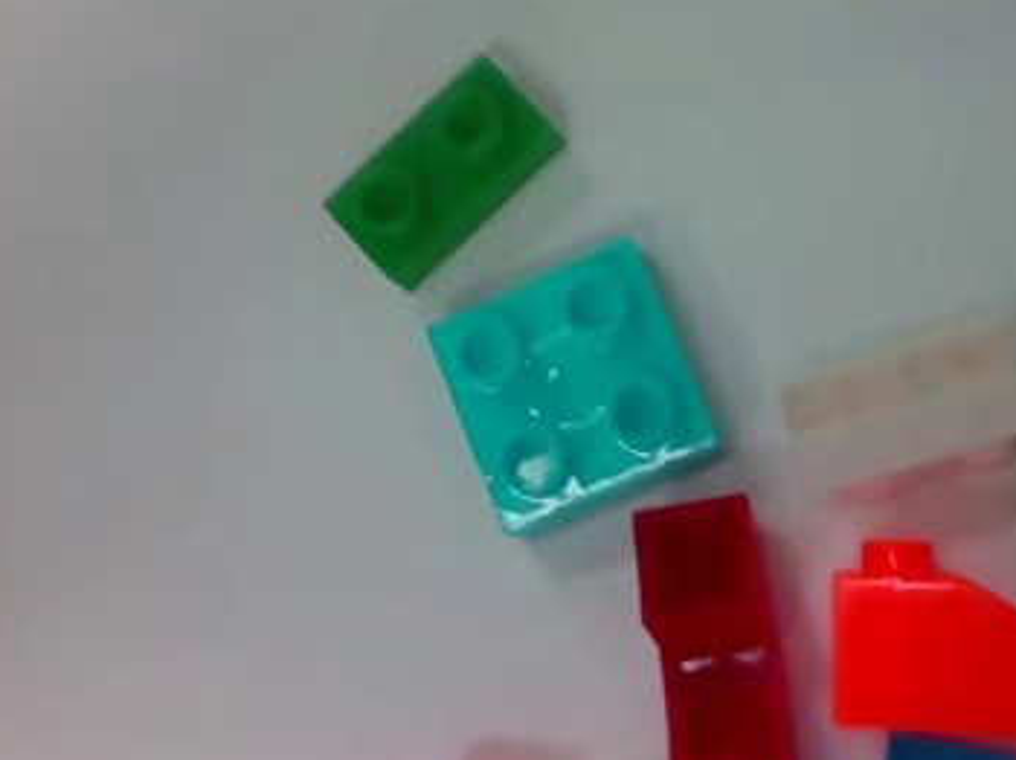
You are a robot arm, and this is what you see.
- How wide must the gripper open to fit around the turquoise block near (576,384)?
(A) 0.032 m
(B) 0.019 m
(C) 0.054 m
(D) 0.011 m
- (A)
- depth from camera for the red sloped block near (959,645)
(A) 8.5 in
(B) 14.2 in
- (A)
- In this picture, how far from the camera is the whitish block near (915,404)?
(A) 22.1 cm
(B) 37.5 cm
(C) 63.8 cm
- (A)
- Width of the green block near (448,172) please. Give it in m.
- 0.018 m
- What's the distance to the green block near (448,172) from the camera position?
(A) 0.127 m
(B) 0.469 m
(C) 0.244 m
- (C)
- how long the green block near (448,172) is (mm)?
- 31 mm
